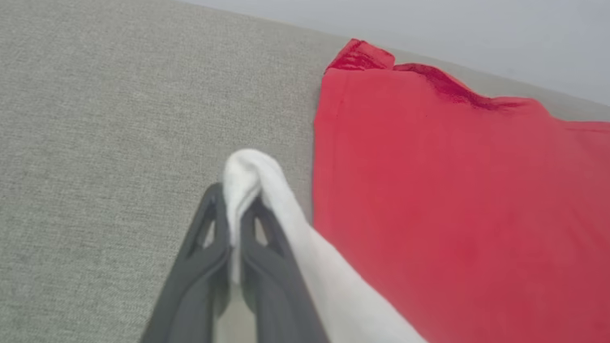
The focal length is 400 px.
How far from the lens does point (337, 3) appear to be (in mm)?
608

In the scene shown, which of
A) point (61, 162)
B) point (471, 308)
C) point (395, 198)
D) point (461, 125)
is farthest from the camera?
point (461, 125)

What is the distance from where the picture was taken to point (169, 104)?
0.27 metres

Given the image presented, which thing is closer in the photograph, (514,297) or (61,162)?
(61,162)

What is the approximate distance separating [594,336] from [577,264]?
0.176 feet

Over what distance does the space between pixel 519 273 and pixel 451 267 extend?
0.05m

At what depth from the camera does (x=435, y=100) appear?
1.240 ft

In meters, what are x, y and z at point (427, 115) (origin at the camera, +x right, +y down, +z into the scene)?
(0.104, -0.049, 0.357)

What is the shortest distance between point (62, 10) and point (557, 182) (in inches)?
17.77

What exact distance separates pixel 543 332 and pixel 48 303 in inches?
10.38

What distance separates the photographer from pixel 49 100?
0.791 ft

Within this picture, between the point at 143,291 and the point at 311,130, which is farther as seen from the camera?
the point at 311,130

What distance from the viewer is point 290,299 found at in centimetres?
7.0

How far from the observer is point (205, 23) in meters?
0.38

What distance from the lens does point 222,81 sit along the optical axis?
0.31m

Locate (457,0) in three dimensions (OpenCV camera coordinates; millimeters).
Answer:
(228, -260, 625)

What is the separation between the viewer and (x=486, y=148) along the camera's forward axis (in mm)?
355

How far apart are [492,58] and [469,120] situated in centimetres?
39.4

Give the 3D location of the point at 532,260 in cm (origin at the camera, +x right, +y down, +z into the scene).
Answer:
(14.8, 5.8, 27.8)

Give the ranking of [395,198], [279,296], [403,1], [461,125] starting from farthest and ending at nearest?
1. [403,1]
2. [461,125]
3. [395,198]
4. [279,296]

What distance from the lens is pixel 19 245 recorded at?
6.96 inches

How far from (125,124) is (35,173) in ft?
0.21

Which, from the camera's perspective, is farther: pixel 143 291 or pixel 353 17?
pixel 353 17
